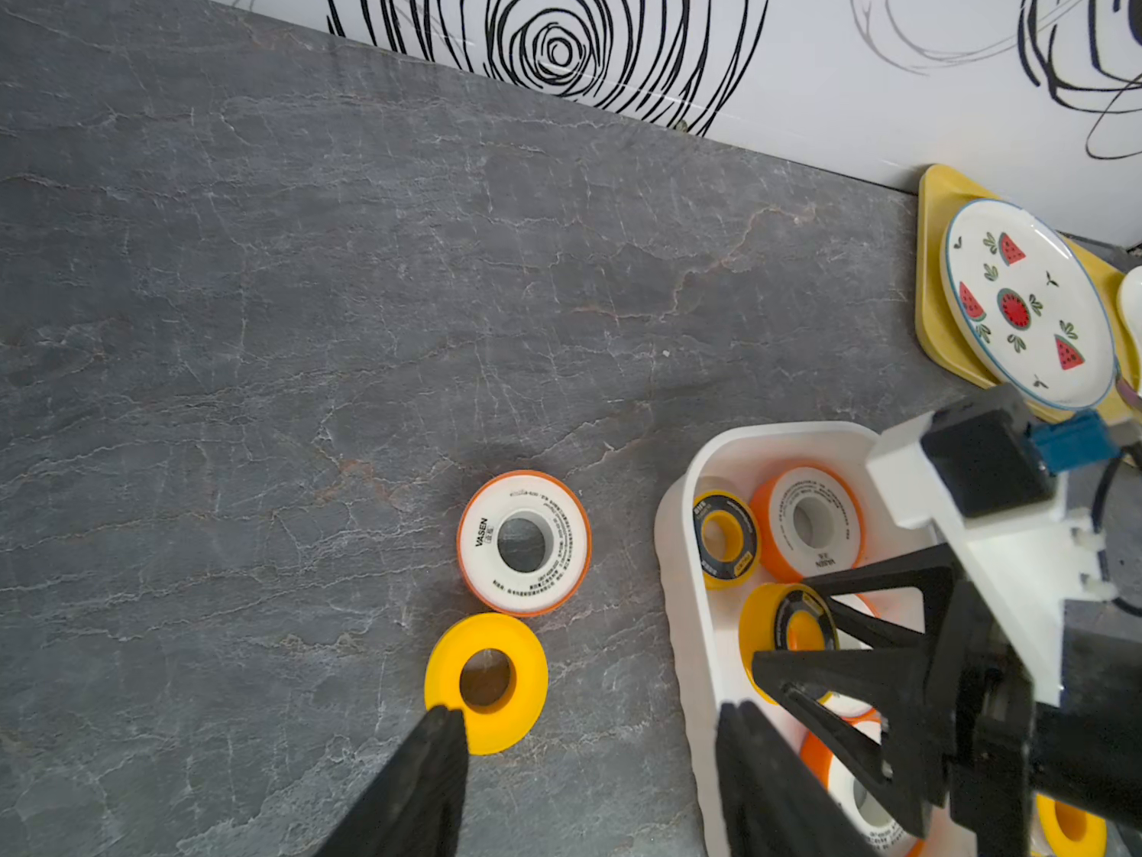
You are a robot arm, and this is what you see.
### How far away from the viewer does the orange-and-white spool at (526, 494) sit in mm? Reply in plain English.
278 mm or so.

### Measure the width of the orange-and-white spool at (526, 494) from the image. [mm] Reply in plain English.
Probably around 70 mm.

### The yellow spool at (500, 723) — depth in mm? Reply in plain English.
It's roughly 240 mm from the lens.

